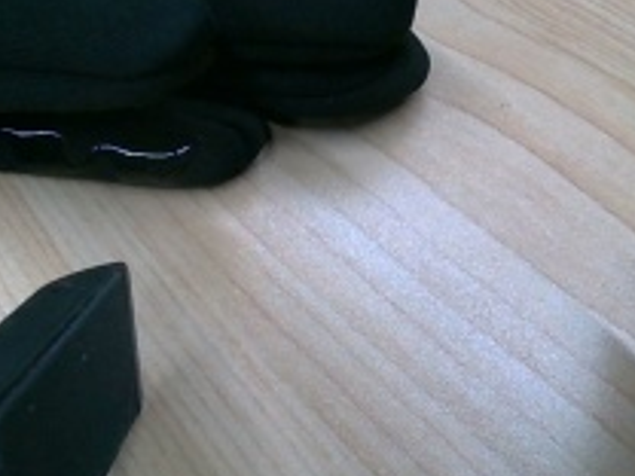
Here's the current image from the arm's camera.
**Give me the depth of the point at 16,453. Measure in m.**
The camera is 0.06 m from the point at 16,453.

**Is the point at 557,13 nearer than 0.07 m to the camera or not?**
no

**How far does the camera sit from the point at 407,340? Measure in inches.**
4 in, roughly.

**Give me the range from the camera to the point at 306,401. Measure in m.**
Roughly 0.10 m.

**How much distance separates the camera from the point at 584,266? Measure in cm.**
11 cm from the camera.

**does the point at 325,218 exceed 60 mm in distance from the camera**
yes

